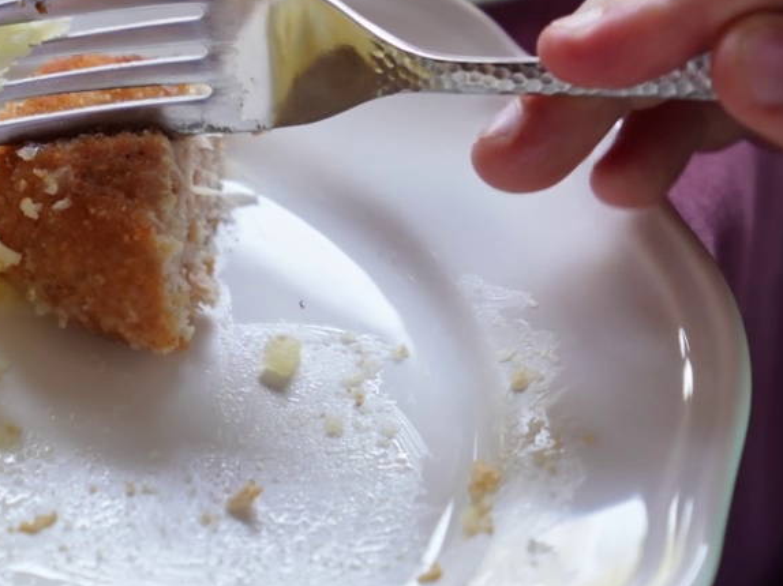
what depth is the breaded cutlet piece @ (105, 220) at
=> 35.8 centimeters.
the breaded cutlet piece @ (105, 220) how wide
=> 3.7 centimeters.
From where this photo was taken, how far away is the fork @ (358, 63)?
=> 35.6 centimeters.
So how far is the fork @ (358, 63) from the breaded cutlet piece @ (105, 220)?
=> 4.5 centimeters.
